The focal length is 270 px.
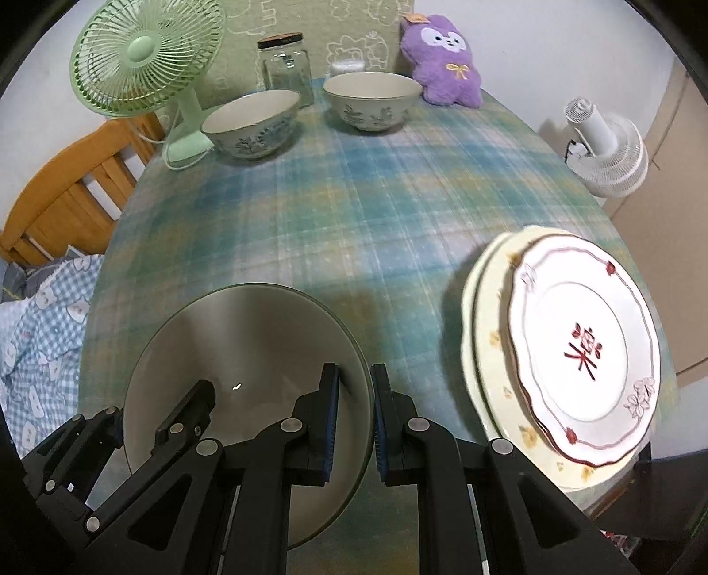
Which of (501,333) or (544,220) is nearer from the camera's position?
(501,333)

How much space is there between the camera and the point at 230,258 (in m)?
0.230

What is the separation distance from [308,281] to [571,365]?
21.5cm

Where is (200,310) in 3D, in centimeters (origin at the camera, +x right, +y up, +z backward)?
(-8.0, -0.4, -12.8)

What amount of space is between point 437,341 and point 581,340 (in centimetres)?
12.1

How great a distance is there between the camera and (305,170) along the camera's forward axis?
0.923 feet

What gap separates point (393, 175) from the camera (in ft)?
0.892

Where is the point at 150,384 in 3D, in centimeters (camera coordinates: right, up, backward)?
(-10.7, -4.3, -11.1)

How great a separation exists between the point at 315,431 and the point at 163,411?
0.098 m

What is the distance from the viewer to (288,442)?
0.069 metres

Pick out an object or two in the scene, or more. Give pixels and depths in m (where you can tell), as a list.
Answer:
- white fan (606, 146)
- plaid cloth (354, 199): 0.256 m

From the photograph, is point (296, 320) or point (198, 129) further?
point (198, 129)

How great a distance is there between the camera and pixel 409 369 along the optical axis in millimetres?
182

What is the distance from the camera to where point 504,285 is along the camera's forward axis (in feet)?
0.520

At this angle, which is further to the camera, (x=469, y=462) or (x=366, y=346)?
(x=366, y=346)

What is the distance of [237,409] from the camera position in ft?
0.495

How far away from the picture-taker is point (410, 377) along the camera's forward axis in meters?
0.179

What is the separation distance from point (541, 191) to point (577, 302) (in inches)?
7.22
